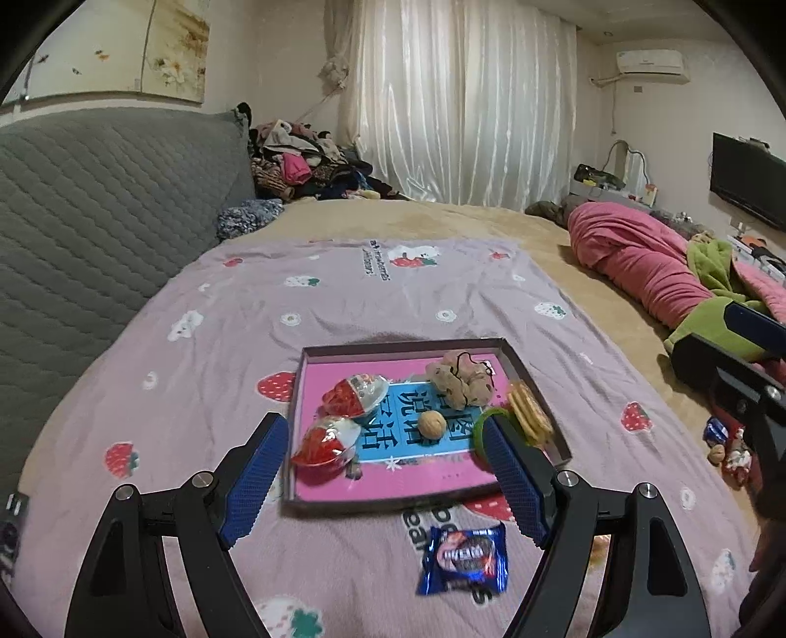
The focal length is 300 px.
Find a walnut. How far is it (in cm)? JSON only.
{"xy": [431, 424], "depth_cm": 32.1}
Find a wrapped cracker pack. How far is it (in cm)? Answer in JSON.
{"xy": [528, 411], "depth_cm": 32.0}
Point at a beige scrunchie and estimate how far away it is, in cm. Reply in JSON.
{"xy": [462, 382], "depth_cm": 34.2}
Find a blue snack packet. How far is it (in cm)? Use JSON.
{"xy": [464, 552], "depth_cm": 20.8}
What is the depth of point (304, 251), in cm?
78.0
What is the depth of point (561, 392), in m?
0.392
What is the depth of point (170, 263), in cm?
71.9
